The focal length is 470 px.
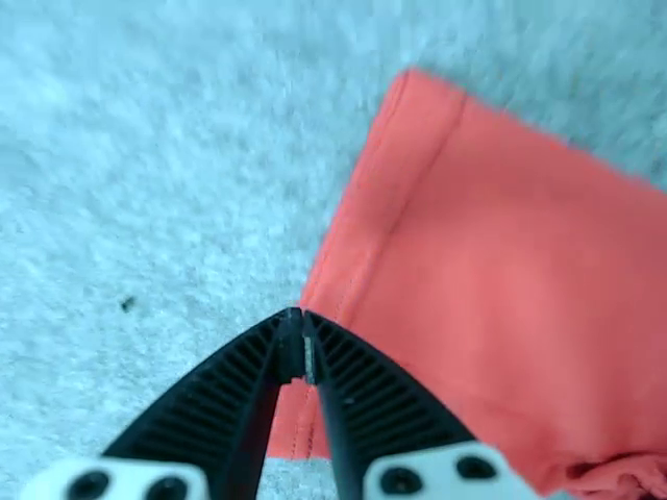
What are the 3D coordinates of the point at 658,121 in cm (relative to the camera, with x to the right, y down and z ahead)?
(10.6, -3.9, 14.9)

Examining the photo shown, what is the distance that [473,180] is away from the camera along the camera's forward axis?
151mm

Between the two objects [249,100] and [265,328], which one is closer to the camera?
[265,328]

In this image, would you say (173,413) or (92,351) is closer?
(173,413)

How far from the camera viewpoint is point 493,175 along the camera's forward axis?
150 millimetres

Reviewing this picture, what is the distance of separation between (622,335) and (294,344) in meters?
0.135

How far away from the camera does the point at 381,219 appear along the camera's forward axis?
15.7 cm

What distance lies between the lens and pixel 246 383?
3.94 inches

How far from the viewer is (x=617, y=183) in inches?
5.96

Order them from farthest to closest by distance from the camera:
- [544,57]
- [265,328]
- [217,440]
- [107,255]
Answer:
[107,255]
[544,57]
[265,328]
[217,440]

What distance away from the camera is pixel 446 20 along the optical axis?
0.441 ft

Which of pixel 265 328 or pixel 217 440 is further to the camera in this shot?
pixel 265 328

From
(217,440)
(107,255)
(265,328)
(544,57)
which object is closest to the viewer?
(217,440)

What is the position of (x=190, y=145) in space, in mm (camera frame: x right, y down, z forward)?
(-42, -32, 151)

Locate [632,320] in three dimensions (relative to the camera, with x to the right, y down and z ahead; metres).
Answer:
(0.115, 0.028, 0.176)

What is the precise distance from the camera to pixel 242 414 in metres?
0.092

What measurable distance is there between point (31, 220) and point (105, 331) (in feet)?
0.167

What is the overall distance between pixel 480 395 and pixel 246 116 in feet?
0.462

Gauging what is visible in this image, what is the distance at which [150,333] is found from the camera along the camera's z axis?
0.188 m

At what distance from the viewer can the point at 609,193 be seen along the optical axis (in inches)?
6.02

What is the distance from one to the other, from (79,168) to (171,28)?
5.5 centimetres

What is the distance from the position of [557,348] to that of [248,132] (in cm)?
13.9

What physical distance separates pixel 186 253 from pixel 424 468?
11.9 centimetres
